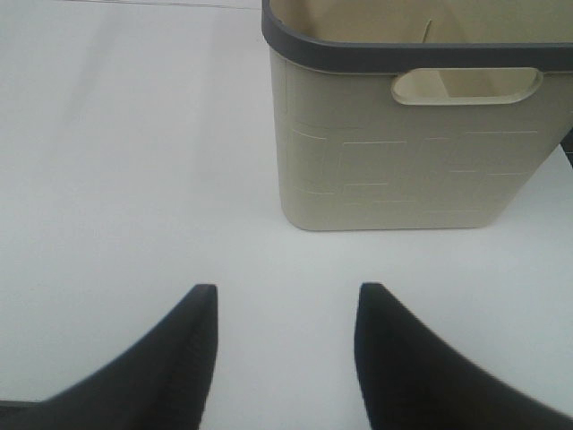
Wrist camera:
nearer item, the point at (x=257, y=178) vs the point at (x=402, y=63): point at (x=402, y=63)
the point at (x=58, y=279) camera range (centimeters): 37.8
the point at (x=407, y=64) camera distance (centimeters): 22.5
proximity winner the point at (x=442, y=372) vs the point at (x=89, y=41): point at (x=442, y=372)
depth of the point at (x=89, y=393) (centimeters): 6.9
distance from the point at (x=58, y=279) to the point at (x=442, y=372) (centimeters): 37.4
